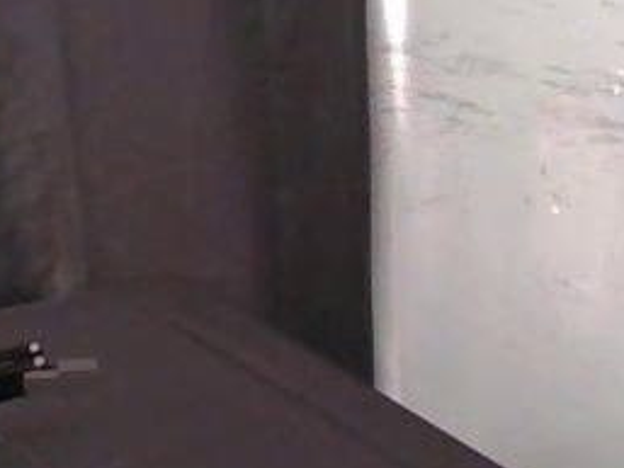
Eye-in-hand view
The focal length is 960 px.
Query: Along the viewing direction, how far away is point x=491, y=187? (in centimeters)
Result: 96.8cm
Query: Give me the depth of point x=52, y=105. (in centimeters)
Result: 85.0cm
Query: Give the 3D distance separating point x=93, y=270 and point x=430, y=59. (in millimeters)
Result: 412mm
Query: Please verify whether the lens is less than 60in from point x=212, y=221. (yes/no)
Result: yes
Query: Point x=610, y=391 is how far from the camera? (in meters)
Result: 0.868m
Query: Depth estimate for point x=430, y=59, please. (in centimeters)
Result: 102.3cm
